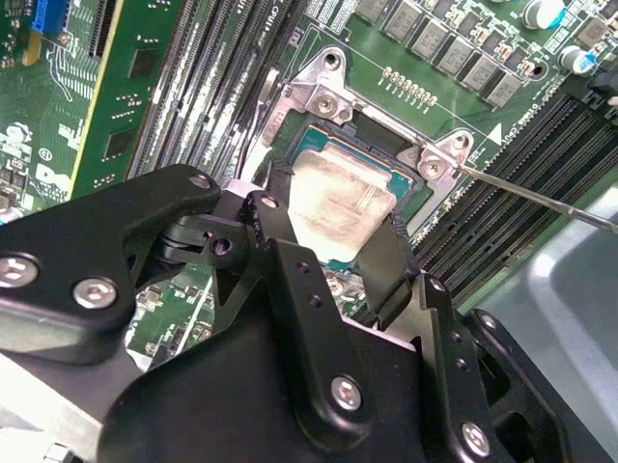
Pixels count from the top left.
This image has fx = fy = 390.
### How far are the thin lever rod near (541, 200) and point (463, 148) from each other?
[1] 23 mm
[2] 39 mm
2

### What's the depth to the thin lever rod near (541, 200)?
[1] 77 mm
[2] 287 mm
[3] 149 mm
3

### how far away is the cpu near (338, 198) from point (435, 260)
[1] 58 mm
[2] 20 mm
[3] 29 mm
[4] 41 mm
1

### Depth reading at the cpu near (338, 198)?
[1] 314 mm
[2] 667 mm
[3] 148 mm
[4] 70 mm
3

